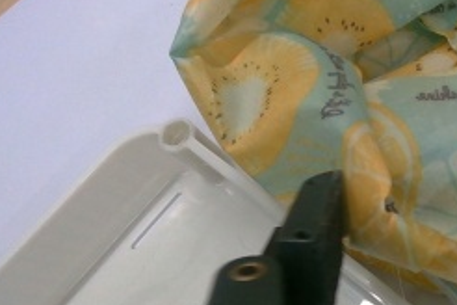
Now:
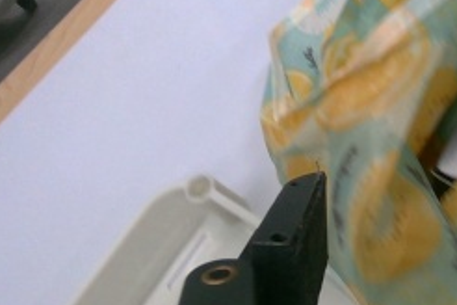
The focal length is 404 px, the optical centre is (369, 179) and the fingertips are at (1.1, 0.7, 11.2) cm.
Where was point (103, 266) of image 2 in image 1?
[54, 215]
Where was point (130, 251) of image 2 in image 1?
[90, 201]
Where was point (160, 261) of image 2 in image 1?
[125, 217]
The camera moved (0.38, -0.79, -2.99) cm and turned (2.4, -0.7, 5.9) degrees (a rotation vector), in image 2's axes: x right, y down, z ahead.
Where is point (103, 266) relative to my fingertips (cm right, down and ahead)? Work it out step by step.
Match in image 1: (54, 215)
Lens distortion: small
Without the rotation = (54, 215) rotated by (-2.4, 0.7, -5.9) degrees = (66, 264)
Disparity in x = 66 - 103 = -37 px
Pixels from centre = 66 - 369 = -303 px
Depth = (focal length * move right - pixels from centre * move ahead) / disparity = (404 * 0.38 - (-303) * (-2.99)) / (-37) = (153.52 - 905.97) / (-37) = -752.45 / (-37) = 20.3 cm
Right of the camera ≈ -13.6 cm
Down from the camera ≈ 4.4 cm
From the fingertips = (right, down, depth) - fingertips = (-13.6, 4.4, 20.3) - (1.1, 0.7, 11.2) = (-14.7, 3.7, 9.1) cm
Between the fingers? no
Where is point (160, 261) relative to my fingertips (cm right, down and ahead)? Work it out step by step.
Match in image 1: (125, 217)
Lens distortion: small
Without the rotation = (125, 217) rotated by (-2.4, 0.7, -5.9) degrees = (136, 258)
Disparity in x = 136 - 160 = -24 px
Pixels from centre = 136 - 369 = -233 px
Depth = (focal length * move right - pixels from centre * move ahead) / disparity = (404 * 0.38 - (-233) * (-2.99)) / (-24) = (153.52 - 696.67) / (-24) = -543.15 / (-24) = 22.6 cm
Right of the camera = (x - centre x) * depth / focal length = (160 - 369) * 22.6 / 404 = -11.7 cm
Down from the camera = (y - centre y) * depth / focal length = (261 - 179) * 22.6 / 404 = 4.6 cm
From the fingertips = (right, down, depth) - fingertips = (-11.7, 4.6, 22.6) - (1.1, 0.7, 11.2) = (-12.8, 3.9, 11.4) cm
Between the fingers? no
